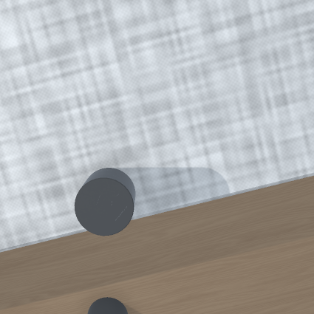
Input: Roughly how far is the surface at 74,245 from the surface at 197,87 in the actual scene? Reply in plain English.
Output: Between the surface at 74,245 and the surface at 197,87, the distance is 83.4 cm.
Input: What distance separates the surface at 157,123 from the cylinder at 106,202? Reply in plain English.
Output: A string stretched from the surface at 157,123 to the cylinder at 106,202 would measure 5.1 cm.
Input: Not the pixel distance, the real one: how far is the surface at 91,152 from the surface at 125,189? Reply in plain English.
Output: The distance separating the surface at 91,152 and the surface at 125,189 is roughly 3.8 cm.
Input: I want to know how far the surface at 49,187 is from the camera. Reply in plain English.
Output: Relative to the camera, the surface at 49,187 sits at a depth of 24.4 cm.
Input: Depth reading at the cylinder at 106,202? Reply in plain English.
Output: Relative to the camera, the cylinder at 106,202 sits at a depth of 21.5 cm.
